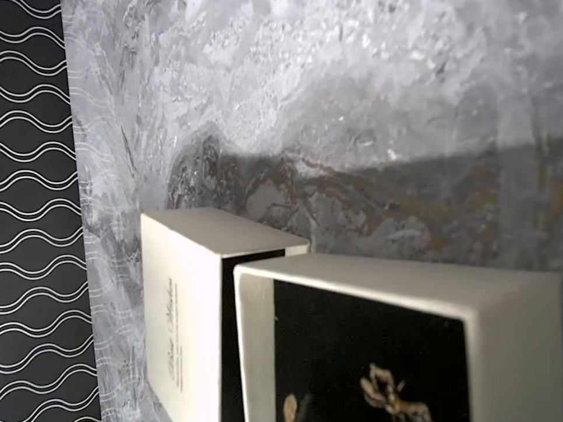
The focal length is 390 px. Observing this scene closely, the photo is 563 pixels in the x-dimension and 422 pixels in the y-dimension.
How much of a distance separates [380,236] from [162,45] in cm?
19.3

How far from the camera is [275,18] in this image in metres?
0.145

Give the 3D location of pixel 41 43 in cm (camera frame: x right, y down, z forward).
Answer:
(-36.1, -23.4, 61.2)

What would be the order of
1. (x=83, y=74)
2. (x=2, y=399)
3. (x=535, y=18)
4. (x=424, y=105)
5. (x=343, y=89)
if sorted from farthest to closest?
1. (x=2, y=399)
2. (x=83, y=74)
3. (x=343, y=89)
4. (x=424, y=105)
5. (x=535, y=18)

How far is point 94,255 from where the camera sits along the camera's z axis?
1.663 feet

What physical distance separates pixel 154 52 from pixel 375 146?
19.4 cm

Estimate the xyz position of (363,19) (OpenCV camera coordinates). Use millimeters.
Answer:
(23, -50, 111)

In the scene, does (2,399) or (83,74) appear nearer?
(83,74)

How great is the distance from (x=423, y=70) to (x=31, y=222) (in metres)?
0.642

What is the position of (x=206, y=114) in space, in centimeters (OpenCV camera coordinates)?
(-3.7, -4.4, 19.7)

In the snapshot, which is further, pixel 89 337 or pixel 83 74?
pixel 89 337

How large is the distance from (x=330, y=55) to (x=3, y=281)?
62.6 centimetres

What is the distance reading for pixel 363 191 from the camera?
114 mm

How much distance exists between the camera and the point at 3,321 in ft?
1.862

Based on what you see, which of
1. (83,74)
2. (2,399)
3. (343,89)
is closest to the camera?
(343,89)

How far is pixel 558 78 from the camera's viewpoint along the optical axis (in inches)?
2.87

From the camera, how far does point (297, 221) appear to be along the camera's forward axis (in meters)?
0.141

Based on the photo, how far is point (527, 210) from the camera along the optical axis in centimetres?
7.8

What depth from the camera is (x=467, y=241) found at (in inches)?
3.48

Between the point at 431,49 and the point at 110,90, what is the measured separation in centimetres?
33.0

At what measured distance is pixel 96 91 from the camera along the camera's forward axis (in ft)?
1.332

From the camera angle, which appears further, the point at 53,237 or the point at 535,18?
the point at 53,237

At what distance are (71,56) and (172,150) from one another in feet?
1.205
